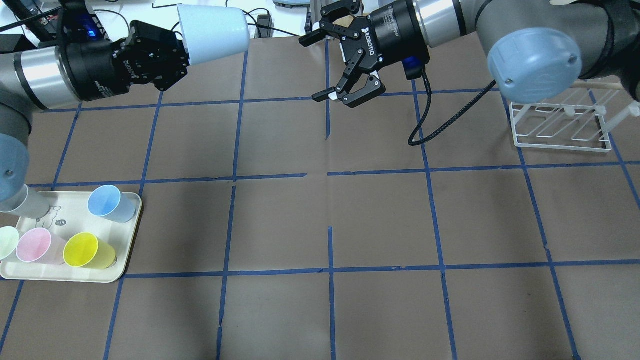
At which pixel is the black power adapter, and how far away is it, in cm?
(265, 24), 120.5 cm
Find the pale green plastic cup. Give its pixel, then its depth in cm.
(9, 239), 80.1 cm
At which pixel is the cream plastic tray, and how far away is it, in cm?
(120, 236), 84.1 cm
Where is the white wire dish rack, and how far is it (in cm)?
(563, 125), 85.2 cm
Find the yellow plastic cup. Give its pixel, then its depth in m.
(82, 249), 0.796 m
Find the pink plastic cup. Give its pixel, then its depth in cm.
(38, 245), 80.4 cm
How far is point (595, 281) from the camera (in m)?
0.746
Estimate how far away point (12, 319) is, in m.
0.778
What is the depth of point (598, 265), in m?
0.761
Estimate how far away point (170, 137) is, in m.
0.953
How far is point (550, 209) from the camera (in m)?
0.817
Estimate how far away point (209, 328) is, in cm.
74.8
